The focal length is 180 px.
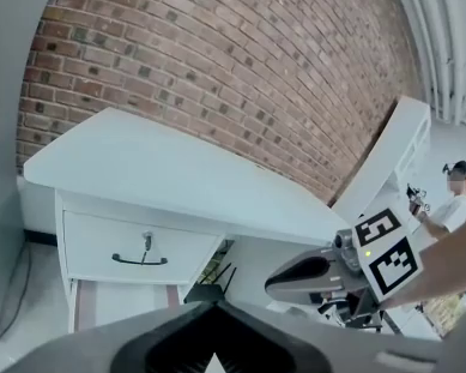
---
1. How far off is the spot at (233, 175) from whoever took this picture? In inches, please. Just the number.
21.5
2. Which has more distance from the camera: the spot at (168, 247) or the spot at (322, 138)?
spot at (322, 138)
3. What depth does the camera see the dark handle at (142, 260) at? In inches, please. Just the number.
11.9
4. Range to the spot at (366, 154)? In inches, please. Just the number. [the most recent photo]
62.7
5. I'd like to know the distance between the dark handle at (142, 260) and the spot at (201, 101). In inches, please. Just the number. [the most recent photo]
27.6
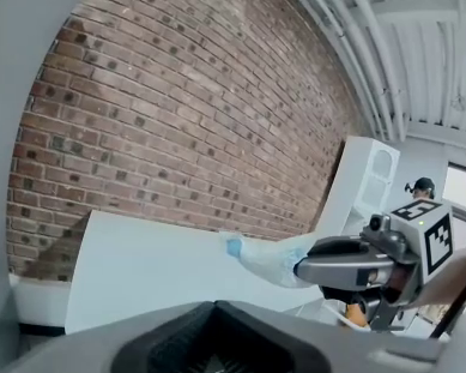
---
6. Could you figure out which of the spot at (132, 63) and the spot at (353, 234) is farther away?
spot at (353, 234)
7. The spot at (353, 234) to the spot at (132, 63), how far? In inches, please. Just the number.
107.8
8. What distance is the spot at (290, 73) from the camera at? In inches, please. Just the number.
46.9
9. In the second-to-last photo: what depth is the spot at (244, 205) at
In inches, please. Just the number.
14.7
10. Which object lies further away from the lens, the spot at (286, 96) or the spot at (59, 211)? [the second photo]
spot at (286, 96)
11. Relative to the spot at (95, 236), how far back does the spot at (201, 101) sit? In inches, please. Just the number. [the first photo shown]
20.0
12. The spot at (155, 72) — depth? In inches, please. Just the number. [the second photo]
27.4
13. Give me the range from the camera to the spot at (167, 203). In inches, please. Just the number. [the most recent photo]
33.3
